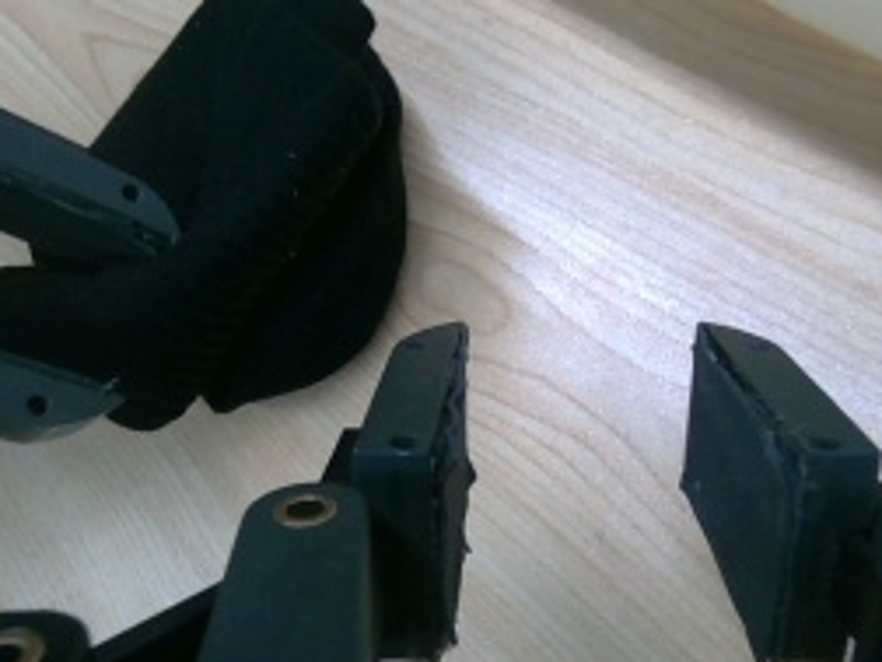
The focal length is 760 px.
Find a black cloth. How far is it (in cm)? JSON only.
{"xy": [253, 127], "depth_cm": 15.6}
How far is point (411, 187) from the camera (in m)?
0.180
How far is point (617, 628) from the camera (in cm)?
13.6
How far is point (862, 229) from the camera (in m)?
0.145
